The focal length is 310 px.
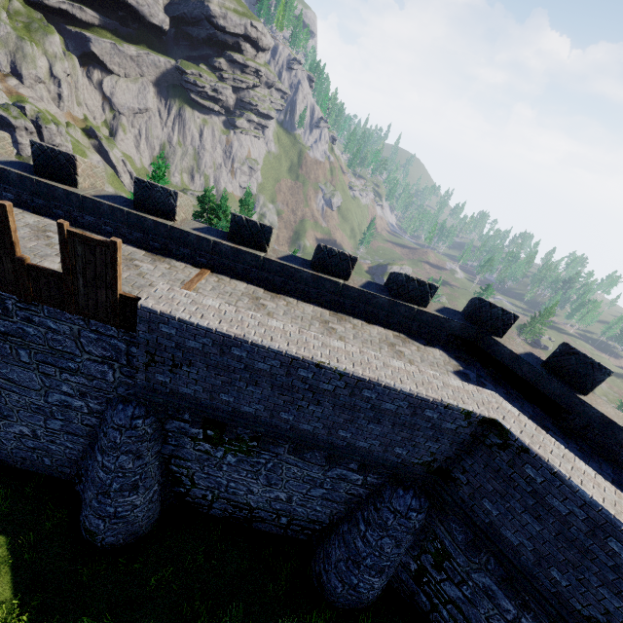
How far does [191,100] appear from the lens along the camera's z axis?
250 feet

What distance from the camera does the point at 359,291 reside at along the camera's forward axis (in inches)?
405

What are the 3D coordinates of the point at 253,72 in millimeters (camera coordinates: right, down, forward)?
(-14492, -59793, 77938)

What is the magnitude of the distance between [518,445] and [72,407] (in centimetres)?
1160

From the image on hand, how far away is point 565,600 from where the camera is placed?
257 inches

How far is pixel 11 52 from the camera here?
53.2m

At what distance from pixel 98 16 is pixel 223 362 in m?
92.9

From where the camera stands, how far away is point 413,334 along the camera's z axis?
1105 centimetres

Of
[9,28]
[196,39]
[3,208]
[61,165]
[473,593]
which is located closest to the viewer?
[3,208]

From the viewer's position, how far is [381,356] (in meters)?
7.50

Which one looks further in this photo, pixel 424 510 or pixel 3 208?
pixel 424 510

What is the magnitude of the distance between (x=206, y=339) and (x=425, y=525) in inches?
338

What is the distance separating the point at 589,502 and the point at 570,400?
13.4 ft

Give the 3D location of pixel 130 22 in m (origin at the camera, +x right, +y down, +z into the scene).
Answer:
(-38.51, -61.56, 66.44)

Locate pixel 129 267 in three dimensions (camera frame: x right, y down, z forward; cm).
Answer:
(-521, -127, 895)

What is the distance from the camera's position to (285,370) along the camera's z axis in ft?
22.5

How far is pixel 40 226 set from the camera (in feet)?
30.0

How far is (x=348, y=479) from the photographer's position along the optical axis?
31.4 feet

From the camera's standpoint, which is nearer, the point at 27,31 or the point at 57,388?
the point at 57,388

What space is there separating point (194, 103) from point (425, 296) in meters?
89.8

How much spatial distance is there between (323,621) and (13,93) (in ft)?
263

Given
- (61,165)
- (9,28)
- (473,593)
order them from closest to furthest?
(473,593) < (61,165) < (9,28)
